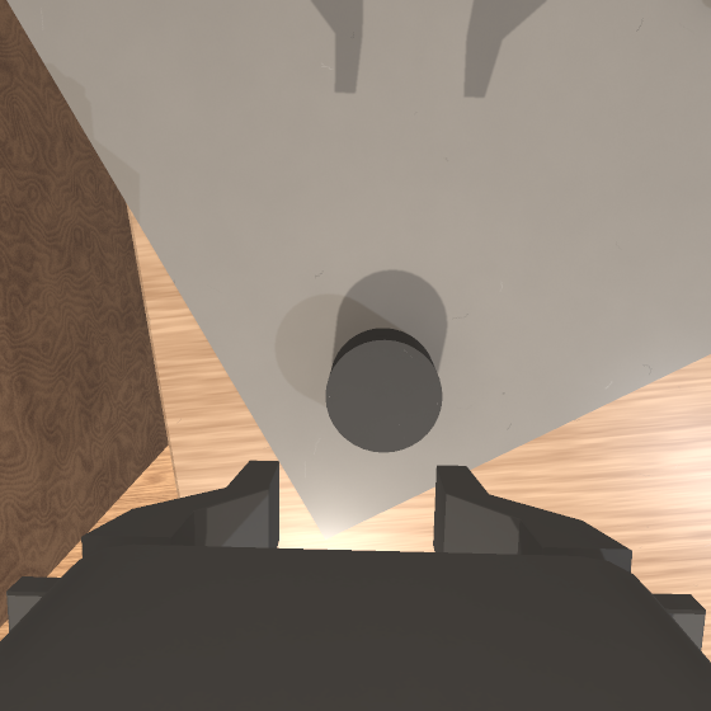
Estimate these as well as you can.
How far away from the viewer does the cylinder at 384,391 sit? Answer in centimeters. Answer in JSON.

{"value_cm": 27}

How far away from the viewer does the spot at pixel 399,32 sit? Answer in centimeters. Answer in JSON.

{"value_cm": 27}

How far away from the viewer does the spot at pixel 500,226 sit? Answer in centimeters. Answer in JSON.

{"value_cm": 29}

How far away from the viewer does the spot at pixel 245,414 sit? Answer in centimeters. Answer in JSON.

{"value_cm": 31}

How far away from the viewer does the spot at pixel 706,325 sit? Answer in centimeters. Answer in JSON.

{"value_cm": 29}

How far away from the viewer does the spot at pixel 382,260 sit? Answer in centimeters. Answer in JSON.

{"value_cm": 29}

